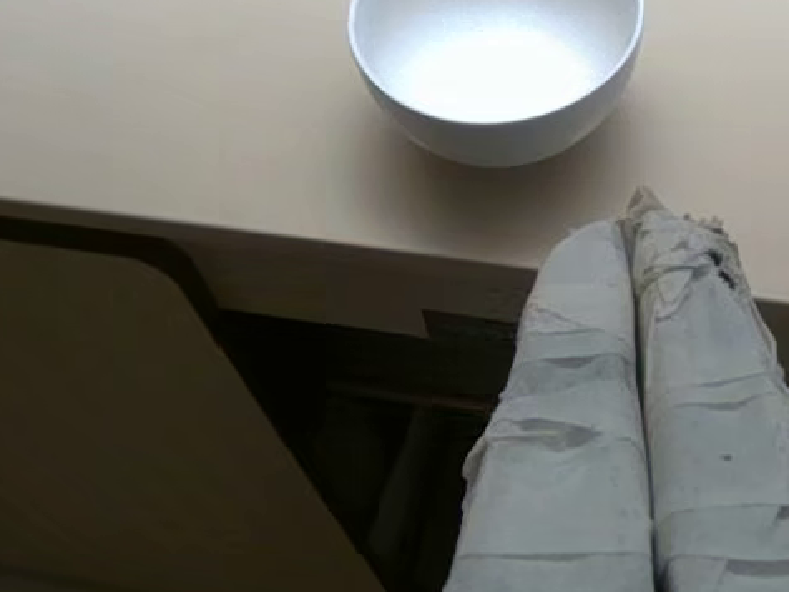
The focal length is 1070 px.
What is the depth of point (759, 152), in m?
0.449
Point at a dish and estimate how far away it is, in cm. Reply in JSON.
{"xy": [497, 32], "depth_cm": 45.9}
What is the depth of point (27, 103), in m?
0.474
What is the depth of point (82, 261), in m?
0.485
